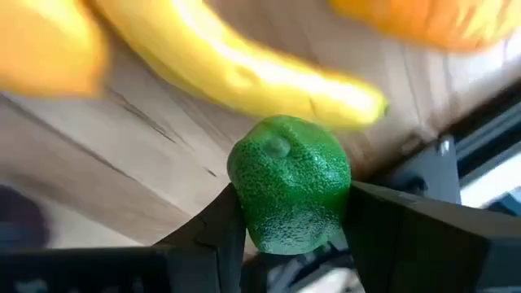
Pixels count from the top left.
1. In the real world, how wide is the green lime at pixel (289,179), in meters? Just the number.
0.040
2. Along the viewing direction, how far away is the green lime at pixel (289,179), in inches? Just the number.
3.3
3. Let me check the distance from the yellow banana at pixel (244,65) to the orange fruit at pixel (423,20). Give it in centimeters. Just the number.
8.0
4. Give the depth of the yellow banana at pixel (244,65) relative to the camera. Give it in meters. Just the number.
0.111
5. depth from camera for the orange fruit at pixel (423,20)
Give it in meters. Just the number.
0.114
